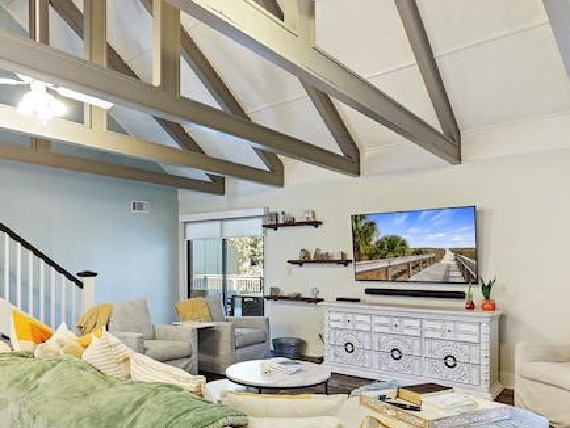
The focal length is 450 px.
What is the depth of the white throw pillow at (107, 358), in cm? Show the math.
Endpoints: (86, 347), (130, 376)
True span: about 26.9 cm
Span in pixels = sqrt((130 - 86)^2 + (376 - 347)^2) = 53 px
Depth = focal length * true span / span in pixels = 450 * 26.9 / 53 = 228.4 cm
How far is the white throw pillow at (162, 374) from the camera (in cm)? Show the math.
Endpoints: (128, 363), (205, 389)
True span: about 38.3 cm
Span in pixels = sqrt((205 - 128)^2 + (389 - 363)^2) = 81 px
Depth = focal length * true span / span in pixels = 450 * 38.3 / 81 = 212.8 cm
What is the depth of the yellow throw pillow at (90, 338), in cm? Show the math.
Endpoints: (79, 346), (103, 327)
True span: about 18.3 cm
Span in pixels = sqrt((103 - 79)^2 + (346 - 327)^2) = 31 px
Depth = focal length * true span / span in pixels = 450 * 18.3 / 31 = 265.6 cm
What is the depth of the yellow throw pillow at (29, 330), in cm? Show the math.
Endpoints: (19, 310), (19, 350)
True span: about 26.1 cm
Span in pixels = 350 - 310 = 40 px
Depth = focal length * true span / span in pixels = 450 * 26.1 / 40 = 293.6 cm
